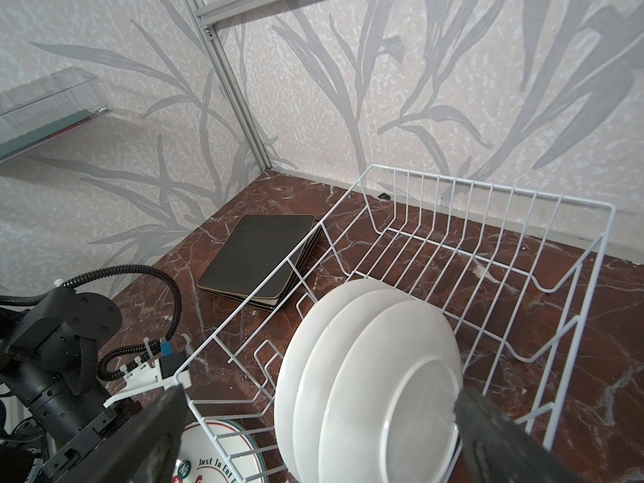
measured depth of the spot at x=200, y=288 - 0.542 meters.
the spot at x=512, y=327 depth - 0.371 meters.
the spot at x=186, y=118 vs the spot at x=217, y=347 nearer - The spot at x=217, y=347.
depth order the spot at x=51, y=292 vs the spot at x=125, y=442 - farther - The spot at x=51, y=292.
